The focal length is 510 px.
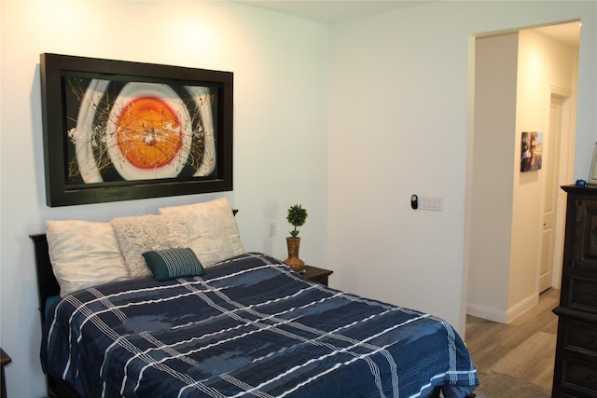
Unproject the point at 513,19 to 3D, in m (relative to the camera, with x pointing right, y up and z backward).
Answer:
(1.46, 1.22, -3.44)

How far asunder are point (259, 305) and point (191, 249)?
73cm

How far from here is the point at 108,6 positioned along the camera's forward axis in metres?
3.15

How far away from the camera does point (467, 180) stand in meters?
3.79

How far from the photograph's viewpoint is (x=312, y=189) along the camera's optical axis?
455 cm

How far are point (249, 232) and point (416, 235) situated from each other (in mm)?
1348

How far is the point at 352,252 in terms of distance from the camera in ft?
15.0

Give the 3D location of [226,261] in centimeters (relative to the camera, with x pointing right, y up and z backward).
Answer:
(-48, -42, -340)

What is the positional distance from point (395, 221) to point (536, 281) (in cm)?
199

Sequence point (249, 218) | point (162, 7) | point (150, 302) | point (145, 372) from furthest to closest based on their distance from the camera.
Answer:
1. point (249, 218)
2. point (162, 7)
3. point (150, 302)
4. point (145, 372)

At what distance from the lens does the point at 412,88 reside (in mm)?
4016

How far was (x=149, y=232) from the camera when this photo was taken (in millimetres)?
3109

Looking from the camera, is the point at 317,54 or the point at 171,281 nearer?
the point at 171,281

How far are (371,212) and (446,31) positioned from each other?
1.57 metres

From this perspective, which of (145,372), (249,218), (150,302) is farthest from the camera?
(249,218)

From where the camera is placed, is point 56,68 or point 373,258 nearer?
point 56,68

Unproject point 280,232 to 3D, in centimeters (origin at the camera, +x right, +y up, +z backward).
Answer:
(-15, -28, -430)

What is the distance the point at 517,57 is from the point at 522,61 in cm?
13

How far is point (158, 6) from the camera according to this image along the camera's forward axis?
3391 mm

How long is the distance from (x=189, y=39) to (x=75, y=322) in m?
2.06

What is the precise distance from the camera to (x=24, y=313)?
2.97 metres

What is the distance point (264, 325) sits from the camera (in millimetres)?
2518

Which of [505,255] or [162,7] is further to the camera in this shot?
[505,255]
